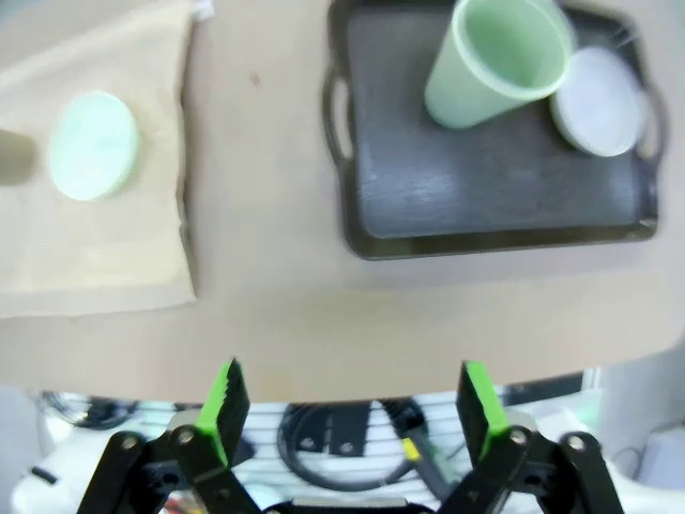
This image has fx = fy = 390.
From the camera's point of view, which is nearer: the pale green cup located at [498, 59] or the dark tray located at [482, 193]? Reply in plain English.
The pale green cup, by the look of it.
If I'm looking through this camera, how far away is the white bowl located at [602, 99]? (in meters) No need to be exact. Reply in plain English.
Roughly 0.35m.
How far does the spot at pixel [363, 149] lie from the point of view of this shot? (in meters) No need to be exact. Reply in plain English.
Approximately 0.38m.
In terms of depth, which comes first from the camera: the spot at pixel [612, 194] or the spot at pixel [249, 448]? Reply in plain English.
Looks like the spot at pixel [612, 194].
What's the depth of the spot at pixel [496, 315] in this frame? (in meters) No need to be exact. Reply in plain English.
Somewhere near 0.41m.
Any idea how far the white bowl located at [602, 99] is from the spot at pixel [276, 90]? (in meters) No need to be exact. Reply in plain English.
Somewhere around 0.37m.
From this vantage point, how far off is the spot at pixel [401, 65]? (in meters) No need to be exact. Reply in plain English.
I'd estimate 0.37m.
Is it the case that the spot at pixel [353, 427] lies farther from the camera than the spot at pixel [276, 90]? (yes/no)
Yes.
